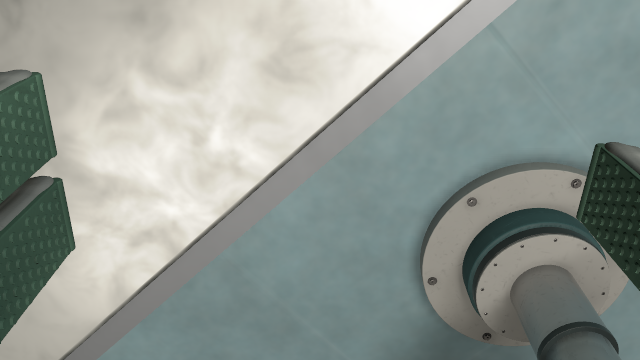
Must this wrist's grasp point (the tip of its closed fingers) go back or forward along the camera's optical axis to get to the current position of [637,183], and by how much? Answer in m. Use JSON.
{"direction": "back", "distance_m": 0.027}

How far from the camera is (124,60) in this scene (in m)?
0.483

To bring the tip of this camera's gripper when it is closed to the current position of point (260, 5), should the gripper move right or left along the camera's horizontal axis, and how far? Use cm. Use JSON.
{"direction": "left", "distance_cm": 5.0}

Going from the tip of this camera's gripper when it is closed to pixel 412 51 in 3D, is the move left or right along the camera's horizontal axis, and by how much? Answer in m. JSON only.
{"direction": "right", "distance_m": 0.078}

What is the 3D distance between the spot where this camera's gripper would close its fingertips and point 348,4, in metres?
0.318

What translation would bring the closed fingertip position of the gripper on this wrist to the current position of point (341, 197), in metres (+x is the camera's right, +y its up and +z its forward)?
(0.055, -0.048, 1.286)

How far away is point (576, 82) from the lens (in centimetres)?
131.8

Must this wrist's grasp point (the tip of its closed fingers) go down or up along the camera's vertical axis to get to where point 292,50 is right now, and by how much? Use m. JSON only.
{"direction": "up", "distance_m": 0.108}

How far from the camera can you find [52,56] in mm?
483

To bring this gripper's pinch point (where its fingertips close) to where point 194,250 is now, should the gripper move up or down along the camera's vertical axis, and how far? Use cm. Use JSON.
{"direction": "down", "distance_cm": 7.3}

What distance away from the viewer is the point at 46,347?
626mm

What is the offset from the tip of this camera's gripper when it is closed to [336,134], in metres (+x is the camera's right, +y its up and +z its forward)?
(0.014, 0.039, 0.334)

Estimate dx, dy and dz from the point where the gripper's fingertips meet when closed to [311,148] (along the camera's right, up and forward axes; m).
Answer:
(-0.009, 0.027, 0.340)

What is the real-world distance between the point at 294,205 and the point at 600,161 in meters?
1.319

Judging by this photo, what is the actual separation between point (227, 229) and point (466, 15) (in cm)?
29.7

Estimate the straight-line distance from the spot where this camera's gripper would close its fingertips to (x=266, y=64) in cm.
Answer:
32.5

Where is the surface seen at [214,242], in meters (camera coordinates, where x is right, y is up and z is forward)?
(-0.106, -0.063, 0.562)

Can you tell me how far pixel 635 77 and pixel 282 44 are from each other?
3.748 ft

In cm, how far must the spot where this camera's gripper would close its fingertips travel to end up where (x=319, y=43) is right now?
31.9

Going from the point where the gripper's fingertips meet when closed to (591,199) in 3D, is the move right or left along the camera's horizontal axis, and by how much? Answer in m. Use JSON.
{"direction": "right", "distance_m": 0.082}
